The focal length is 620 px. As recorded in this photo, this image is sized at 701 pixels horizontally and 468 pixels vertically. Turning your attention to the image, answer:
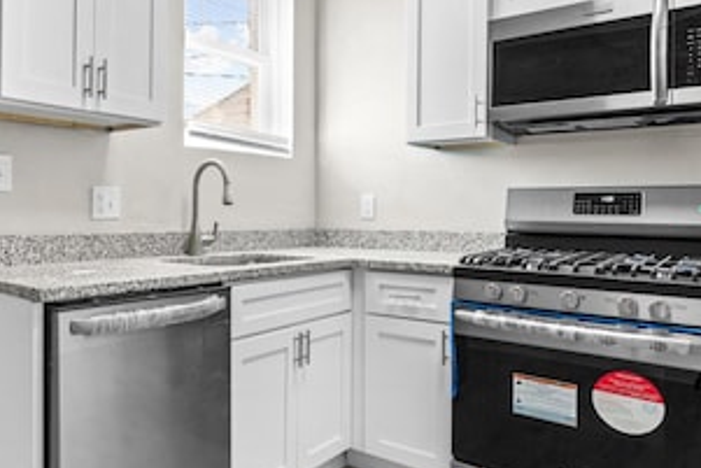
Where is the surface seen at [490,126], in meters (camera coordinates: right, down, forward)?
(0.55, -0.45, 2.66)

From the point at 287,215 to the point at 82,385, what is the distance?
6.14 ft

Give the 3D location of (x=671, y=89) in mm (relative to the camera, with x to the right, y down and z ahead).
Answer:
(1051, -492, 2254)

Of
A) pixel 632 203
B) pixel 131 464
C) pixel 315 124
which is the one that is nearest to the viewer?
pixel 131 464

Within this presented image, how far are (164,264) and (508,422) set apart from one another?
1.31 meters

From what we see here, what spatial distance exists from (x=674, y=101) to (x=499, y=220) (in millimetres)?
906

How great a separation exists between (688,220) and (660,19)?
0.71m

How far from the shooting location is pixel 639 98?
7.52 feet

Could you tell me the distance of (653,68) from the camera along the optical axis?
89.1 inches

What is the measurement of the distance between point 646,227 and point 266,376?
149 cm

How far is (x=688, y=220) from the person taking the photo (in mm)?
2406

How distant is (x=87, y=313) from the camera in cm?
151

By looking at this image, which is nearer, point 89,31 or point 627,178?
point 89,31

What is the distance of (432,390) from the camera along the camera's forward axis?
8.08 feet

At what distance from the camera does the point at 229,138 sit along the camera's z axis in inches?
117

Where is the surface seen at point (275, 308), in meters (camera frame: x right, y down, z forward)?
(-0.28, 0.26, 2.21)

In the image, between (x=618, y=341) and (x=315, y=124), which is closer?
(x=618, y=341)

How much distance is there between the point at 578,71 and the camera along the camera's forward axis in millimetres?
2399

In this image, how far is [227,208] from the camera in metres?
2.89

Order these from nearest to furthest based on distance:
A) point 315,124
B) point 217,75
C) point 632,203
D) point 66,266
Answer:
point 66,266, point 632,203, point 217,75, point 315,124

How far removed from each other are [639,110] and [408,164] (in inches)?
44.0

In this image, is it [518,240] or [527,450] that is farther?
[518,240]

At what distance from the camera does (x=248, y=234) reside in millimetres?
2988
